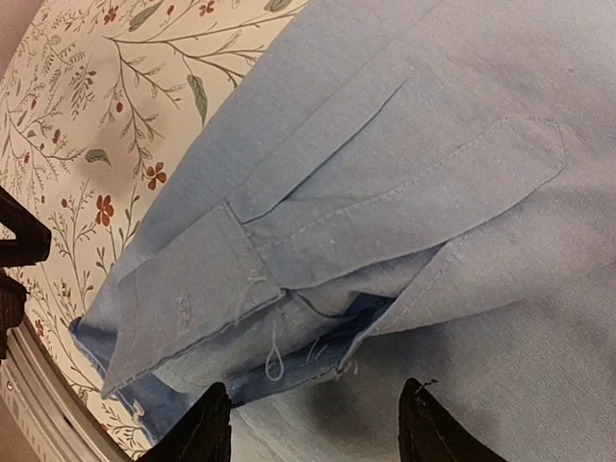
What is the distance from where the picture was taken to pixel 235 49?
14.7cm

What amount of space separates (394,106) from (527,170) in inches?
2.19

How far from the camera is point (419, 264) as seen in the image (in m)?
0.104

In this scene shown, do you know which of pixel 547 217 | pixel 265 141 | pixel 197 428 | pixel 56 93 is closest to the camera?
pixel 197 428

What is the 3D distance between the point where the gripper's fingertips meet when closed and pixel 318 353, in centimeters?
1.7

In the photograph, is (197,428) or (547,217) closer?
(197,428)

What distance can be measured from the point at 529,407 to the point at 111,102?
0.274 m

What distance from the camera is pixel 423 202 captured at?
0.344 ft

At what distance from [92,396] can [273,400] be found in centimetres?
13.9

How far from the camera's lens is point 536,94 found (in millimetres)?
102

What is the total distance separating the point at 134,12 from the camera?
178 mm

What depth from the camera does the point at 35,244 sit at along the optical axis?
103 mm

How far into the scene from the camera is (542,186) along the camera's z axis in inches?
3.81

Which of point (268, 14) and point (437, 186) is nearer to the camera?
point (437, 186)

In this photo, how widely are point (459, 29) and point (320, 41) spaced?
61 mm

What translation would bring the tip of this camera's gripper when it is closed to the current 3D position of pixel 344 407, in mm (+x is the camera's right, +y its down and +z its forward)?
(12, 19, 25)

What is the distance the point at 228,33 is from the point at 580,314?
0.209 meters

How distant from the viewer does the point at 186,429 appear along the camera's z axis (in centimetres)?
6.5

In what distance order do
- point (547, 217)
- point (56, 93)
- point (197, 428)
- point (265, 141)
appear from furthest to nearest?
point (56, 93) > point (265, 141) > point (547, 217) > point (197, 428)

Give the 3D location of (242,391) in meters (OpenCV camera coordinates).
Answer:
(-0.026, 0.063, 0.115)

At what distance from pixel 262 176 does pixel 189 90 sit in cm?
7.3

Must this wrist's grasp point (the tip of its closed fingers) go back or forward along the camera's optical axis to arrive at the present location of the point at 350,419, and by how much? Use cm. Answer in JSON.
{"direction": "forward", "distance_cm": 2.4}

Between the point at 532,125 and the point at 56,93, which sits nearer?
the point at 532,125

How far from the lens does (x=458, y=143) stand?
106 mm

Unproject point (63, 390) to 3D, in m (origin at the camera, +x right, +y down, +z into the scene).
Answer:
(-0.186, 0.122, 0.178)

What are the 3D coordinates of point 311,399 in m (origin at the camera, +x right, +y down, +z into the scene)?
(0.001, 0.070, 0.122)

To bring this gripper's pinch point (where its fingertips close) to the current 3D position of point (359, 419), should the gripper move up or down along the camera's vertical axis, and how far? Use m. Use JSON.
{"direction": "down", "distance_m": 0.024}
